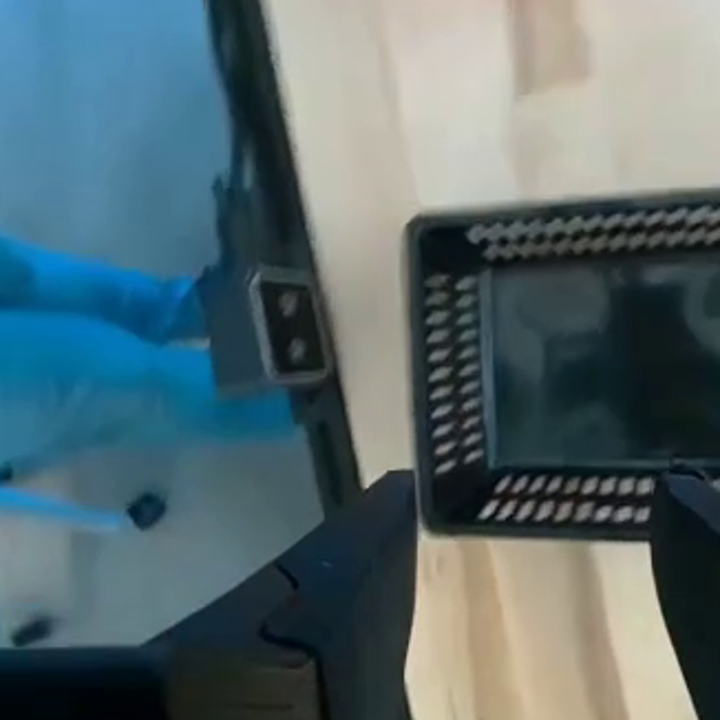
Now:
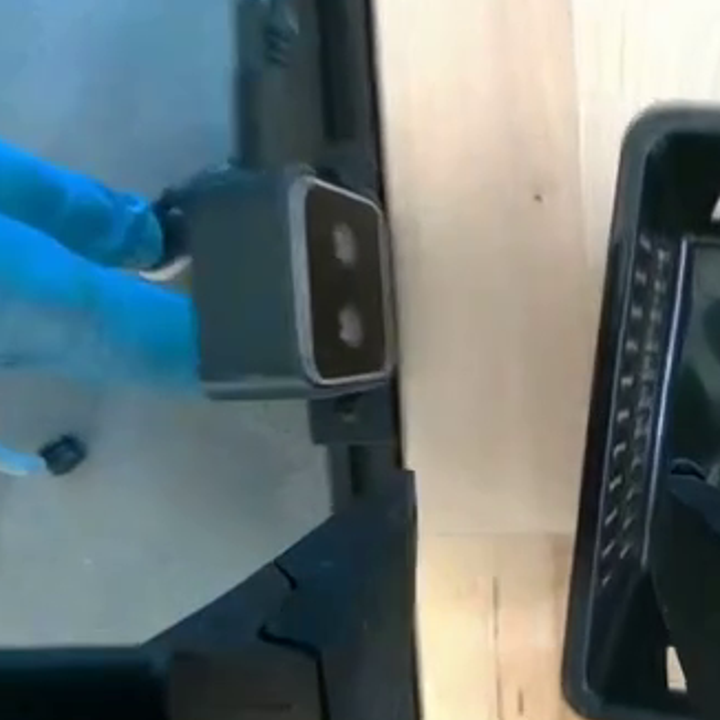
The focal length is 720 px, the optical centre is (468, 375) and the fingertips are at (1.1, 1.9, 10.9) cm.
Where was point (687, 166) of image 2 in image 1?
[447, 240]
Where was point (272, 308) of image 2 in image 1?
[250, 343]
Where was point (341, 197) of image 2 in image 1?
[282, 282]
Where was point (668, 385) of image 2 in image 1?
[491, 362]
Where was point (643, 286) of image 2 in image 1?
[439, 306]
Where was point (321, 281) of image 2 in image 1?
[275, 326]
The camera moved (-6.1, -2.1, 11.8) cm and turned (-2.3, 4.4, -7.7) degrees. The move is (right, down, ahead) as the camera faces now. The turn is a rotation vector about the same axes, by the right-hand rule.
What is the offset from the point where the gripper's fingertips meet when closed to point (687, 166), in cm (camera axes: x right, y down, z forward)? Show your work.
Same point in image 1: (447, 240)
Lens distortion: small
With the camera's turn undone = (447, 240) rotated by (2.3, -4.4, 7.7) degrees = (412, 204)
Disparity in x = 412 − 687 = -275 px
Pixels from centre = 412 − 468 = -56 px
Depth = (focal length × move right − pixels from centre × move ahead) ÷ disparity = (720 × (-6.1) − (-56) × 11.8) ÷ (-275) = (-4392 − (-660.8)) ÷ (-275) = -3731.2 ÷ (-275) = 13.6 cm
Right of the camera = (x − centre x) × depth ÷ focal length = (687 − 468) × 13.6 ÷ 720 = 4.1 cm
Down from the camera = (y − centre y) × depth ÷ focal length = (166 − 375) × 13.6 ÷ 720 = -3.9 cm
From the fingertips = (right, down, depth) − fingertips = (4.1, -3.9, 13.6) − (1.1, 1.9, 10.9) = (3.0, -5.8, 2.7) cm
Between the fingers? no
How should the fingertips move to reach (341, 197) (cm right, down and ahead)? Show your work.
Same point in image 1: (282, 282)
Lens distortion: small
With the camera's turn undone = (282, 282) rotated by (2.3, -4.4, 7.7) degrees = (237, 221)
Disparity in x = 237 − 341 = -104 px
Pixels from centre = 237 − 468 = -231 px
Depth = (focal length × move right − pixels from centre × move ahead) ÷ disparity = (720 × (-6.1) − (-231) × 11.8) ÷ (-104) = (-4392 − (-2725.8)) ÷ (-104) = -1666.2 ÷ (-104) = 16.0 cm
Right of the camera = (x − centre x) × depth ÷ focal length = (341 − 468) × 16.0 ÷ 720 = -2.8 cm
Down from the camera = (y − centre y) × depth ÷ focal length = (197 − 375) × 16.0 ÷ 720 = -4.0 cm
From the fingertips = (right, down, depth) − fingertips = (-2.8, -4.0, 16.0) − (1.1, 1.9, 10.9) = (-3.9, -5.9, 5.1) cm
Between the fingers? no
